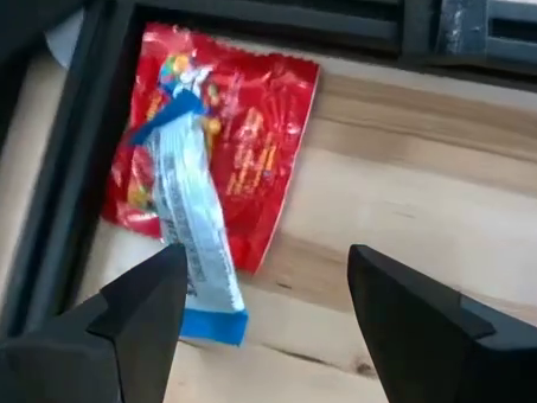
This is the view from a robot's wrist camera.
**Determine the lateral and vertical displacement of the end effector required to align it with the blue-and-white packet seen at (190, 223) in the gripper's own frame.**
Left 2.6 cm, then up 0.1 cm.

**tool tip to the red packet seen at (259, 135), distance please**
5.5 cm.

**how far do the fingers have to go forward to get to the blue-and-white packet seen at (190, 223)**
2.6 cm.

